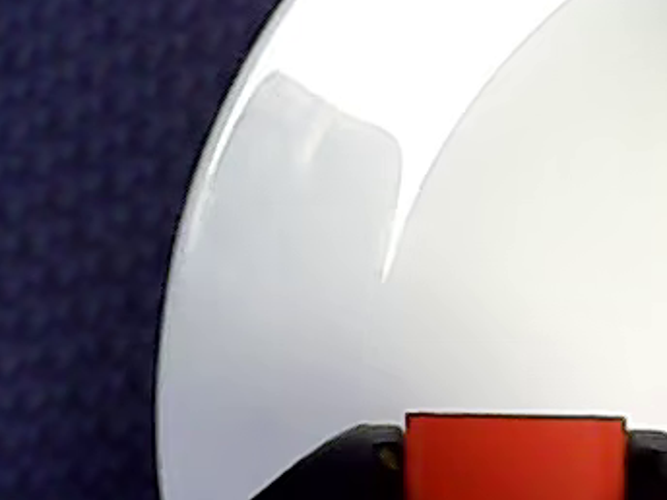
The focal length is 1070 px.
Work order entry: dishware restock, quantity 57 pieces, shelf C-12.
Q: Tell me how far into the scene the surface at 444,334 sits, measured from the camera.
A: roughly 8.1in
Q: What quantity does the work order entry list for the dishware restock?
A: The work order lists a quantity of 57 pieces.
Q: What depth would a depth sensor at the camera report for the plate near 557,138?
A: roughly 8.1in
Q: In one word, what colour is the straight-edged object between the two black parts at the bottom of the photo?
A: Red
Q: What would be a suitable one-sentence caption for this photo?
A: A red block-like object between two black parts in front of a shiny white plate on a dark blue textured surface.
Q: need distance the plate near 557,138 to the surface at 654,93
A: roughly 0.8in
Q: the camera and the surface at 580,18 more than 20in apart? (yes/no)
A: no
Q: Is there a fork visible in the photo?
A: No, there is no fork in view.
